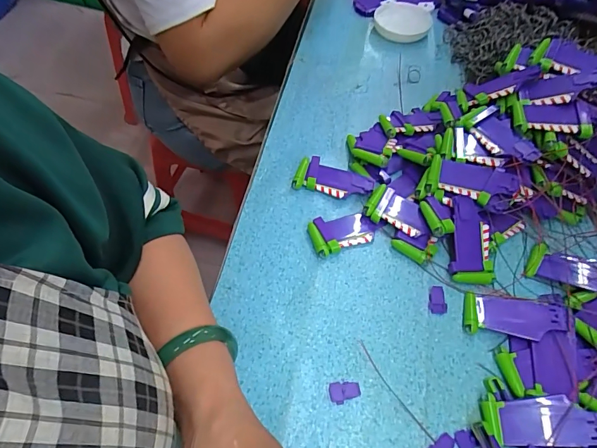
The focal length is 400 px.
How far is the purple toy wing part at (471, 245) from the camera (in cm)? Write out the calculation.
Endpoints: (468, 197), (468, 283)
Actual size ≈ 8.8 cm
Apparent size = 283 - 197 = 86 px
Distance from the camera = focal length · actual size / apparent size = 400 · 8.8 / 86 = 40.9 cm
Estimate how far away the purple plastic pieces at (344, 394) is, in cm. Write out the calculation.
Endpoints: (328, 393), (360, 393)
Actual size ≈ 2.8 cm
Apparent size = 360 - 328 = 32 px
Distance from the camera = focal length · actual size / apparent size = 400 · 2.8 / 32 = 35.0 cm
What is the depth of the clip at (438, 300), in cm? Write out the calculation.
Endpoints: (438, 286), (438, 314)
Actual size ≈ 2.8 cm
Apparent size = 314 - 286 = 28 px
Distance from the camera = focal length · actual size / apparent size = 400 · 2.8 / 28 = 40.0 cm
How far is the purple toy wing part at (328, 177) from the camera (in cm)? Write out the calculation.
Endpoints: (296, 170), (373, 188)
Actual size ≈ 9.2 cm
Apparent size = √((373 - 296)² + (188 - 170)²) = 79 px
Distance from the camera = focal length · actual size / apparent size = 400 · 9.2 / 79 = 46.6 cm
